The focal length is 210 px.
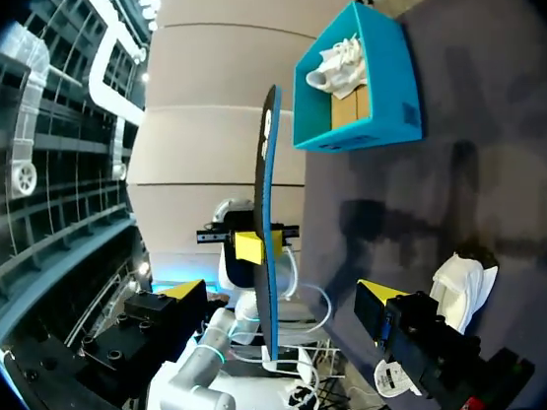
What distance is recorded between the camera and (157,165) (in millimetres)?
1401

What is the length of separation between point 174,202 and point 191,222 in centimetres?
23.4

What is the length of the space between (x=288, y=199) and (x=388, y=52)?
4.745 feet

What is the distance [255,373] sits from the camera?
2328 millimetres

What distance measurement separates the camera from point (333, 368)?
1736 mm

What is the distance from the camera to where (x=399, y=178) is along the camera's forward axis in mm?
380

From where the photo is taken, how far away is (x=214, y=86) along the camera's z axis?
5.063 feet

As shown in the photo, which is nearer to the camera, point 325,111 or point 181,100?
point 325,111

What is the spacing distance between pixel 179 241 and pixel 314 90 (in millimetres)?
1686

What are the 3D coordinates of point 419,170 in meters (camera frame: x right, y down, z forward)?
(0.282, -0.068, 0.327)

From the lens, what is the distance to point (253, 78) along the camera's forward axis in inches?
62.08

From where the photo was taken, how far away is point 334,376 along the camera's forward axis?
1.626 m

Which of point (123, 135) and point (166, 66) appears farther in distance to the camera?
point (123, 135)

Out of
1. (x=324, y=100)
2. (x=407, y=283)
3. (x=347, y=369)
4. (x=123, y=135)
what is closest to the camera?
(x=407, y=283)

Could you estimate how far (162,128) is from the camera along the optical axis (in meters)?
1.471

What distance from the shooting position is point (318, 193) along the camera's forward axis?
0.758 m

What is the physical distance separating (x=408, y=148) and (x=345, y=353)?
62.3cm

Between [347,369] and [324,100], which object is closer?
[324,100]

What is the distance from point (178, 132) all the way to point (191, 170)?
374 mm

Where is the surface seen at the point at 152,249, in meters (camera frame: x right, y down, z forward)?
(-1.184, 0.430, 1.742)

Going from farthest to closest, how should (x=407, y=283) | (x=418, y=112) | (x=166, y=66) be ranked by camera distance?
(x=166, y=66), (x=407, y=283), (x=418, y=112)

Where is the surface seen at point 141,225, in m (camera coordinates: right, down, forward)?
(-1.165, 0.172, 1.556)

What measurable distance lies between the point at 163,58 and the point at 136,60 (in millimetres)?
4545
